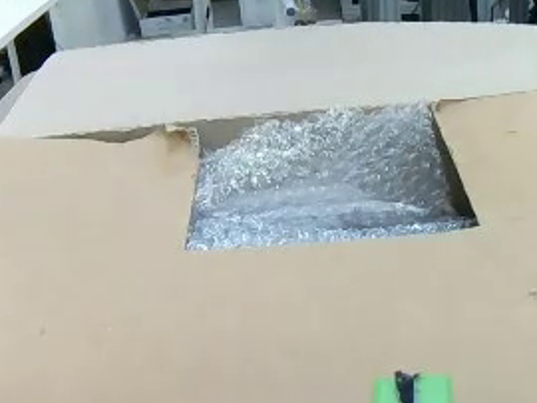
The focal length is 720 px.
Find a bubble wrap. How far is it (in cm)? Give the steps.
Location: (317, 171)
Opposite edges: (197, 186), (447, 166)
Apparent span = √((447 - 197)² + (186 - 166)²) = 251 px
Actual span ≈ 10.5 cm
Distance = focal length × actual span / apparent span = 720 × 10.5 / 251 = 30.1 cm
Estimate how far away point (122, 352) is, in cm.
19.4
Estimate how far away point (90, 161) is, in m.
0.31
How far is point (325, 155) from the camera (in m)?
0.32
